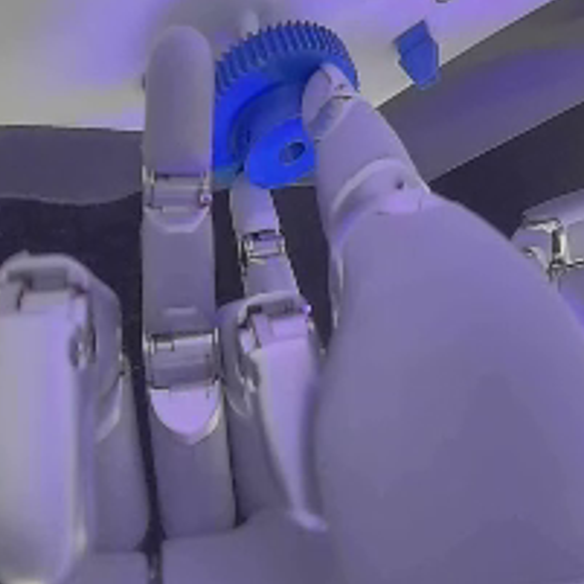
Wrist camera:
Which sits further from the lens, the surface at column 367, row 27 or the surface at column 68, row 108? surface at column 367, row 27
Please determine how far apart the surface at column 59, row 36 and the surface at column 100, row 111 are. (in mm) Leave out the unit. 48
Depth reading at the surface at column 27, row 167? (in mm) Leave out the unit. 165
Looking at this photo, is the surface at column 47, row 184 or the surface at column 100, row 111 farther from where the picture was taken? surface at column 47, row 184
